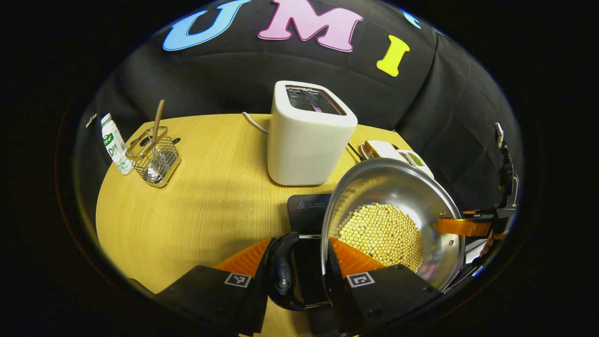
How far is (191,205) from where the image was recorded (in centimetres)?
21.9

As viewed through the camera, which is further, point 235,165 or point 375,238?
point 235,165

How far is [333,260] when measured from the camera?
88 millimetres

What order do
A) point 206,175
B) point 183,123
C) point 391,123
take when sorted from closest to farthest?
point 206,175, point 183,123, point 391,123

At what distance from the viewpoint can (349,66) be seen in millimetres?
448

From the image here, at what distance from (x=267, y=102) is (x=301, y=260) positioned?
1.988 ft

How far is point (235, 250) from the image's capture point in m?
0.19

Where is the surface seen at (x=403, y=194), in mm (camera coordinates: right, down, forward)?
(172, 44, 214)

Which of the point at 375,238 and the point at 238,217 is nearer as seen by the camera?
the point at 375,238

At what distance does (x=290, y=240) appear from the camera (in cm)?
11.5

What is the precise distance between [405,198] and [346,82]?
0.57m

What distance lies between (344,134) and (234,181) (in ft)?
0.74

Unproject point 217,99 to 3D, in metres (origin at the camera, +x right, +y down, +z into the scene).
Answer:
(-0.336, -0.321, 0.463)

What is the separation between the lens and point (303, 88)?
295 millimetres

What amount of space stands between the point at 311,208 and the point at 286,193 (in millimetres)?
100

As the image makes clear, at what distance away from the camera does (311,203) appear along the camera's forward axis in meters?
0.21

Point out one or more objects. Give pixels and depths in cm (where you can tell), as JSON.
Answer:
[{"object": "flat black induction cooktop", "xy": [309, 210], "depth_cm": 19.8}, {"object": "white boxy toaster", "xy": [309, 141], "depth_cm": 20.8}, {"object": "wire utensil basket", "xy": [155, 156]}, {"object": "black handle", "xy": [282, 273], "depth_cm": 7.7}, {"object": "small white bottle", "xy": [114, 145]}, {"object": "round stainless-steel pot", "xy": [397, 196], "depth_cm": 21.7}]

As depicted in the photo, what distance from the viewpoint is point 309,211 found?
197mm
